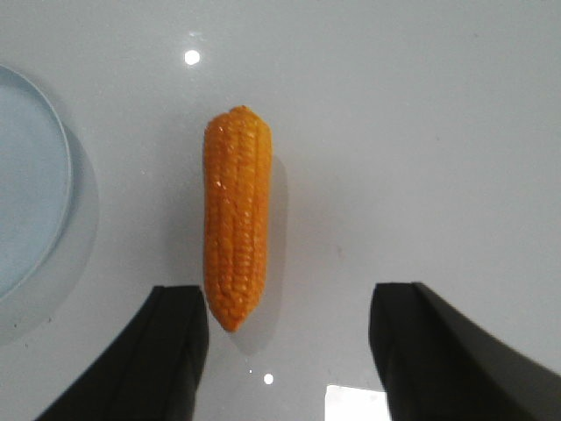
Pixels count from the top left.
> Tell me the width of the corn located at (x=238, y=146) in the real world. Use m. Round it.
0.04 m
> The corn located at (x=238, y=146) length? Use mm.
138 mm
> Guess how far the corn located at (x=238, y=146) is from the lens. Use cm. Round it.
26 cm
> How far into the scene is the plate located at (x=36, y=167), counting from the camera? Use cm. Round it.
31 cm
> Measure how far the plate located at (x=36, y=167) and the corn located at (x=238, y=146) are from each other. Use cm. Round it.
16 cm
